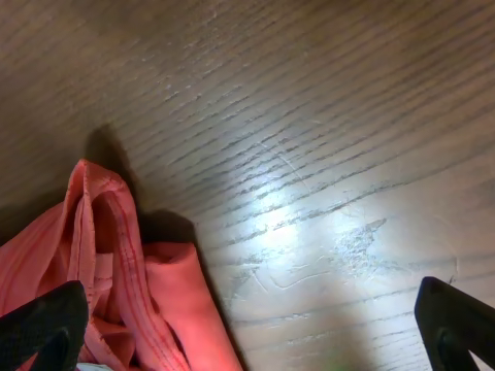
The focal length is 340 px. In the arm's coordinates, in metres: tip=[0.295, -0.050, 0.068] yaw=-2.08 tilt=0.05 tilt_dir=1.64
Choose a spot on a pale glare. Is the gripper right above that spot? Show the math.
Pale glare: pixel (282, 232)
Going straight down, the gripper lands at: (255, 181)
Gap right in the picture: about 0.015 m
Gap up in the picture: about -0.031 m
Picture right, in the arm's axes = (cos(yaw), sin(yaw)) = (cos(-2.08), sin(-2.08)) = (-0.487, -0.873)
Picture up, in the arm's axes = (-sin(yaw), cos(yaw)) = (0.873, -0.487)
Move = gap right * picture right + gap up * picture up = 0.015 * (-0.487, -0.873) + (-0.031) * (0.873, -0.487) = (-0.034, 0.002) m
Target = tip + move = (0.295, -0.050) + (-0.034, 0.002) = (0.261, -0.048) m
Length of the move = sqrt((-0.034)^2 + 0.002^2) = 0.034 m
Lined up (within 0.02 m)? 0.034 >= 0.02, so no
